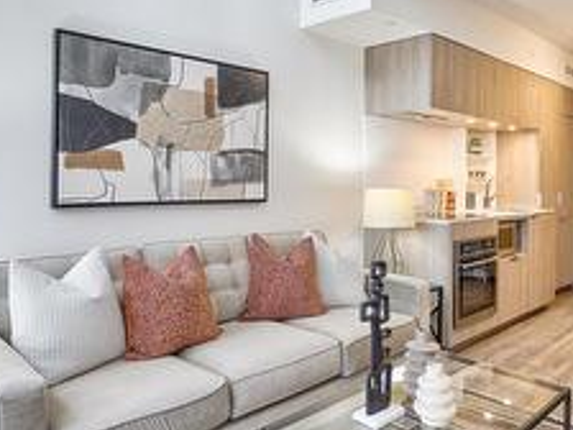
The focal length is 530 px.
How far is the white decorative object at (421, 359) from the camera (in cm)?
213.1
